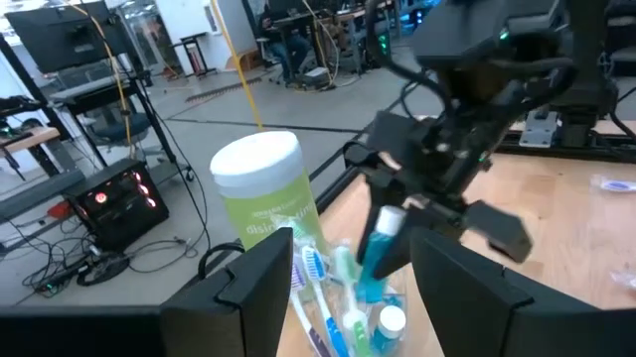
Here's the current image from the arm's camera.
Moving straight along its axis, the tool tip reaches the level of the small teal bottle located at (370, 288) after 0.14 metres.
Moving straight along its axis, the tool tip reaches the level of the green toothbrush located at (354, 318) after 0.12 metres.
The TCP, moving up or down in the tool frame to center on the small teal bottle located at (370, 288), needs to go 0.13 metres down.
To line the gripper up with the green toothbrush located at (354, 318) in its own frame, it must move 0.15 metres down.
